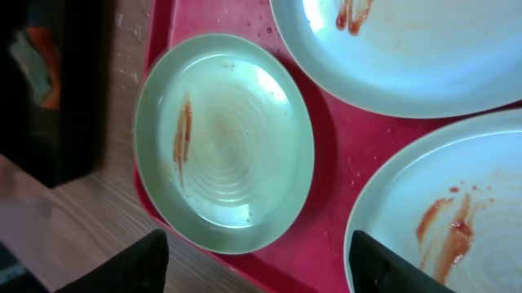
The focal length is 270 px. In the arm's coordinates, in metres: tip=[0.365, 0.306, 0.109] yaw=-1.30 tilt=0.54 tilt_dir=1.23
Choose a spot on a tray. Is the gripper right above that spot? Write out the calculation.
Tray: at (326, 163)
Going straight down, the gripper lands at: (328, 174)
Offset right in the picture ≈ -0.002 m
Offset up in the picture ≈ 0.008 m
Picture right, in the arm's axes = (cos(yaw), sin(yaw)) = (cos(-1.30), sin(-1.30)) = (0.267, -0.964)
Picture up, in the arm's axes = (-sin(yaw), cos(yaw)) = (0.964, 0.267)
Move = offset right × picture right + offset up × picture up = -0.002 × (0.267, -0.964) + 0.008 × (0.964, 0.267) = (0.007, 0.004) m
Goal = tip + move = (0.365, 0.306) + (0.007, 0.004) = (0.372, 0.310) m
Length of the move = √(0.007² + 0.004²) = 0.008 m
Lined up (within 0.02 m)? 0.008 < 0.02, so yes
